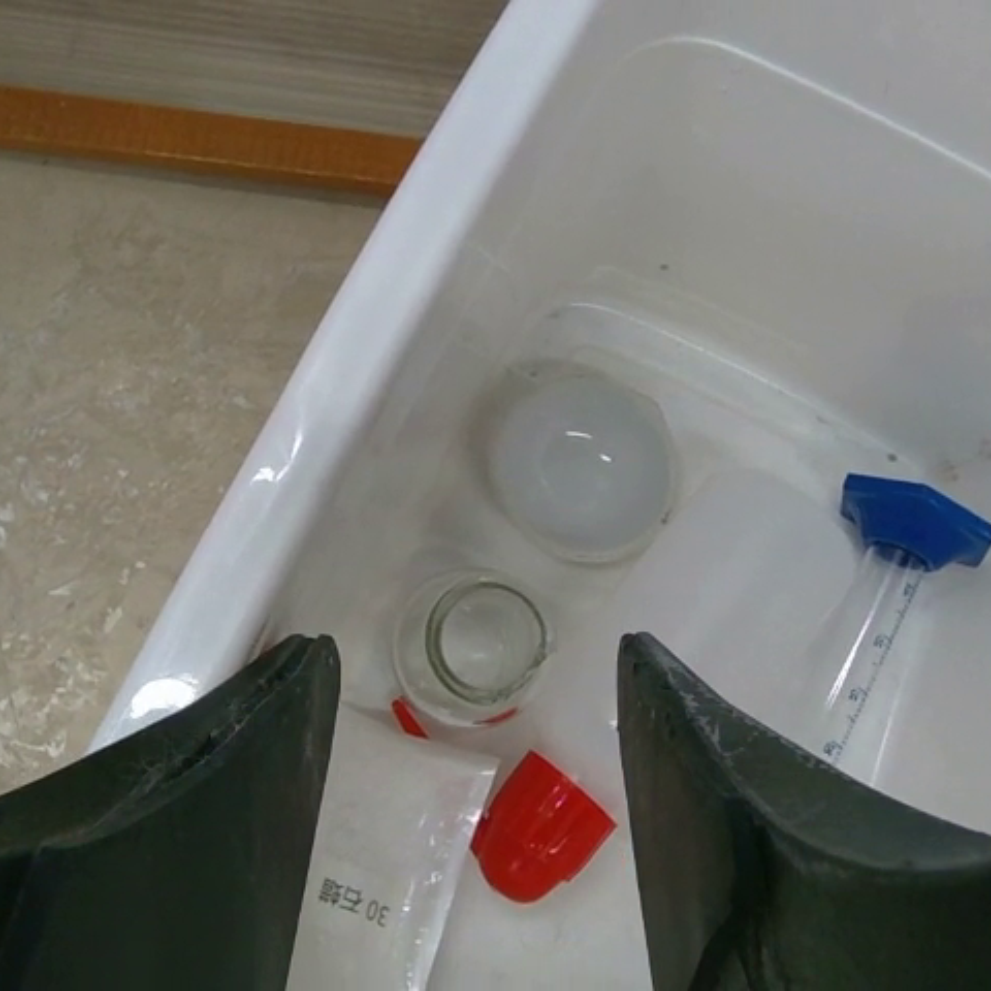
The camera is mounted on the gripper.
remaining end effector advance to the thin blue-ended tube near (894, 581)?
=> 0.105 meters
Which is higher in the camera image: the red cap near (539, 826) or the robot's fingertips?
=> the robot's fingertips
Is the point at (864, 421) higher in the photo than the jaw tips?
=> yes
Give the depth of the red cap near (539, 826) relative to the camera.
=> 0.261 meters
